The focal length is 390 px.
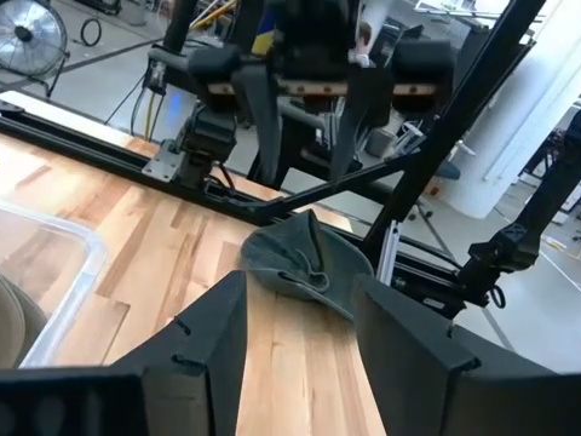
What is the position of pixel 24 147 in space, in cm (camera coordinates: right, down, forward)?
(-43.1, -11.5, 60.9)

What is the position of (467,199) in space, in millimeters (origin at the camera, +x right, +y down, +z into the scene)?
(1793, -190, 4068)

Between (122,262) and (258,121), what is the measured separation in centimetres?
31.6

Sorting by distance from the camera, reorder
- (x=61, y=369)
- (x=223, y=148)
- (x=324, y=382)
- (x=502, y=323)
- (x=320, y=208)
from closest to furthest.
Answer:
1. (x=61, y=369)
2. (x=324, y=382)
3. (x=223, y=148)
4. (x=320, y=208)
5. (x=502, y=323)

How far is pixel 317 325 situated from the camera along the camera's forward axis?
54.8 cm

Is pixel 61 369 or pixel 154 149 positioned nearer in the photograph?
pixel 61 369

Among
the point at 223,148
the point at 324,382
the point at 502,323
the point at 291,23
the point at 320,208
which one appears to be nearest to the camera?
the point at 291,23

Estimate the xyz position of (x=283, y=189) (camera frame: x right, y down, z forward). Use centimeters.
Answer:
(-1.9, -7.5, 103.3)

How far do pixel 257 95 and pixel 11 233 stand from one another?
274mm

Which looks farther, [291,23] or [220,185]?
[220,185]

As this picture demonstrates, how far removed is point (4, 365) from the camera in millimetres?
278

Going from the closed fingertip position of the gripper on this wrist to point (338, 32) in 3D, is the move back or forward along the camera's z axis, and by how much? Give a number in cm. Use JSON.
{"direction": "forward", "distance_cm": 16.0}

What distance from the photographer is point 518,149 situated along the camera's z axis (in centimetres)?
379.0

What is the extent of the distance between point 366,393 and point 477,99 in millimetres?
471

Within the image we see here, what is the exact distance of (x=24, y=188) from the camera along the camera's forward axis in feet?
1.74

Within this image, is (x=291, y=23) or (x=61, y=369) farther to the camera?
(x=291, y=23)

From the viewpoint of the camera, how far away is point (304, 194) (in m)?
0.70

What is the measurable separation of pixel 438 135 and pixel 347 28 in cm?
43.9

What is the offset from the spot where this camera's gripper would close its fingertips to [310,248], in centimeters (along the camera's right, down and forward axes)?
(2.7, 3.0, 53.2)

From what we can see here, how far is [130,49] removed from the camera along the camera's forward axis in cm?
422.4

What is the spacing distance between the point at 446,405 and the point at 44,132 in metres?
0.75

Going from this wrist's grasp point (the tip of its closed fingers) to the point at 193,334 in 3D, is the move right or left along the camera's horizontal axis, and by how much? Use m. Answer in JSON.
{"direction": "left", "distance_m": 0.021}

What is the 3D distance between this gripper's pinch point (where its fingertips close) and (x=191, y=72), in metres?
0.23

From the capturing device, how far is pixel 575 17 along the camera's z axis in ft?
11.31

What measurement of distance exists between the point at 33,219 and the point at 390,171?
1.751ft

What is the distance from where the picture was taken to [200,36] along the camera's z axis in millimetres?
1065

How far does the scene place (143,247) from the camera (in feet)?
1.74
